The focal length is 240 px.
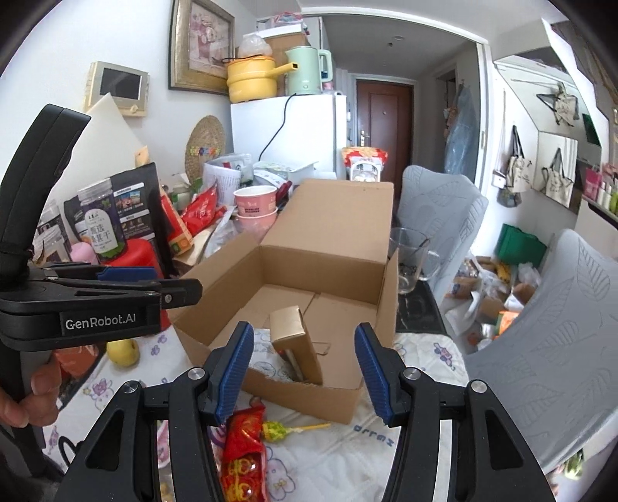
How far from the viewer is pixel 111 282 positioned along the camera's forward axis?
9.0cm

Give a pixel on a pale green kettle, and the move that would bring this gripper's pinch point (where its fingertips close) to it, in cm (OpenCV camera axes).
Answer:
(307, 70), offset (1.3, -83.4, 61.2)

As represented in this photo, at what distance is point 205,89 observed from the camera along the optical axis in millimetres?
709

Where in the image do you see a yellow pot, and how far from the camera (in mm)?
(253, 77), 739 mm

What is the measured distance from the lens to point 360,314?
388 mm

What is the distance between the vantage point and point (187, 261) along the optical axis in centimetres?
44.0

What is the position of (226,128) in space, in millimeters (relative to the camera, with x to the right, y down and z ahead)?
(-371, -644, 957)

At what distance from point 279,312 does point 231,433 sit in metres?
0.145

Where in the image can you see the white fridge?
(305, 131)

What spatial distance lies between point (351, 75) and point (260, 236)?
11.853 ft

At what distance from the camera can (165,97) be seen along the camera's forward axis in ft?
1.806

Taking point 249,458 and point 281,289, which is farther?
point 281,289

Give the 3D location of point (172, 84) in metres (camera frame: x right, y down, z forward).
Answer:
(-0.436, -0.592, 0.528)

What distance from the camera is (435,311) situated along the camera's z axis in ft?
1.273

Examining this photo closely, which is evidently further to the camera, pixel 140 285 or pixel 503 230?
pixel 503 230

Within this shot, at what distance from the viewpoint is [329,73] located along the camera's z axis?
0.791 m

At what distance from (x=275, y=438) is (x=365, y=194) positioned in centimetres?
47.4

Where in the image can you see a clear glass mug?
[410,259]

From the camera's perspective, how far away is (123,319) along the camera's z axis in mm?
74

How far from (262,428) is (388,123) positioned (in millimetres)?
3935

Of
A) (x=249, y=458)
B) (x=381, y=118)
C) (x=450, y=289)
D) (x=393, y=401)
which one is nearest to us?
(x=393, y=401)
